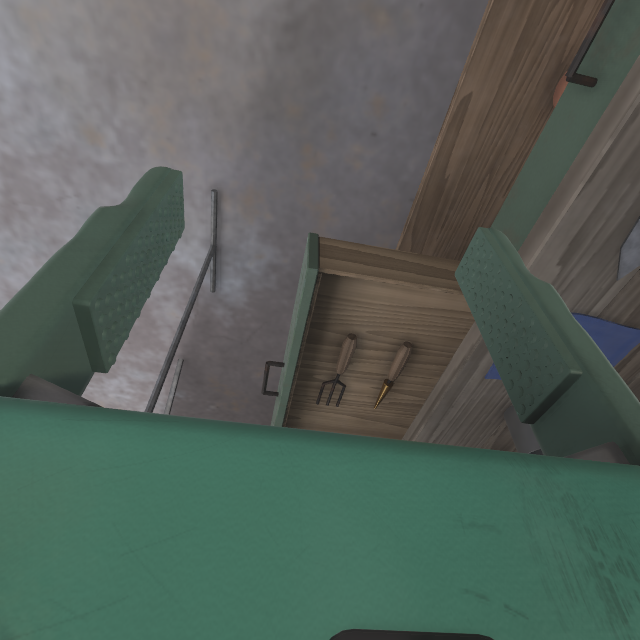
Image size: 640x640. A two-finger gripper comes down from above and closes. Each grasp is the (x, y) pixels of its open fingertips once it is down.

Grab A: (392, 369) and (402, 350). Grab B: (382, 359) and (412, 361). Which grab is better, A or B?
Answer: B

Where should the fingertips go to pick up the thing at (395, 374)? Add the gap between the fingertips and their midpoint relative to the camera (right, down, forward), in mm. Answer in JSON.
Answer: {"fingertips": [[379, 377], [399, 381]], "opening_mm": 49, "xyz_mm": [161, 138, 901]}

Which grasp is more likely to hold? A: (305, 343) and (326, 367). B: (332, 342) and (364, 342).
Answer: B

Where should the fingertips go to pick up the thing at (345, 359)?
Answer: [[334, 350], [355, 352]]

